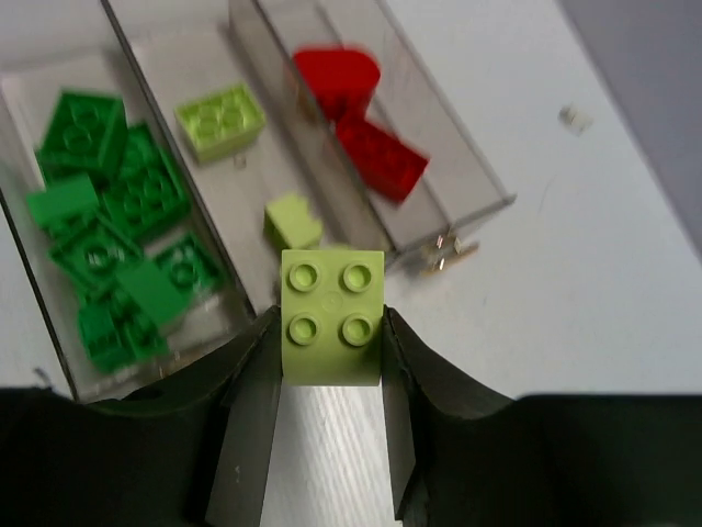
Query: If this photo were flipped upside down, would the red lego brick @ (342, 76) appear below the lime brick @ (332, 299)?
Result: Yes.
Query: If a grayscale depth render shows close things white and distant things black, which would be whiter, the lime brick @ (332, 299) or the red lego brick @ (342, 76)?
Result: The lime brick.
